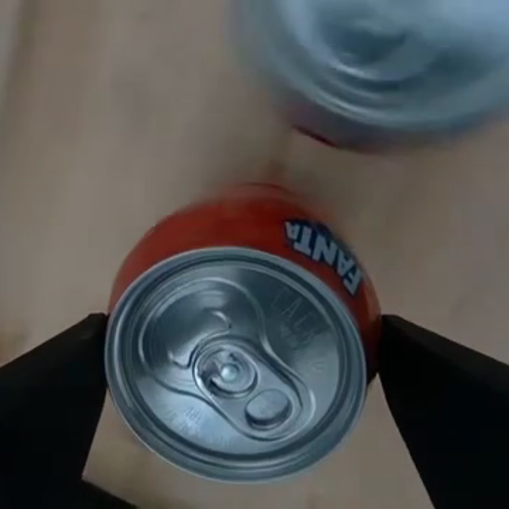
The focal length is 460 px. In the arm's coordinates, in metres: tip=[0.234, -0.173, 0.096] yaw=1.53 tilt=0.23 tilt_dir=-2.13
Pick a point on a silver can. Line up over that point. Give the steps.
Silver can: at (390, 71)
Going straight down, the gripper lands at: (246, 338)
Gap right in the picture ≈ 0.024 m
Gap up in the picture ≈ 0.055 m
Picture right, in the arm's axes = (cos(yaw), sin(yaw)) = (cos(1.53), sin(1.53)) = (0.041, 0.999)
Picture up, in the arm's axes = (-sin(yaw), cos(yaw)) = (-0.999, 0.041)
Move = gap right × picture right + gap up × picture up = 0.024 × (0.041, 0.999) + 0.055 × (-0.999, 0.041) = (-0.054, 0.026) m
Goal = tip + move = (0.234, -0.173) + (-0.054, 0.026) = (0.180, -0.147) m
Distance to move = √((-0.054)² + 0.026²) = 0.060 m
Lined up already (within 0.02 m)? 0.060 ≥ 0.02, so no
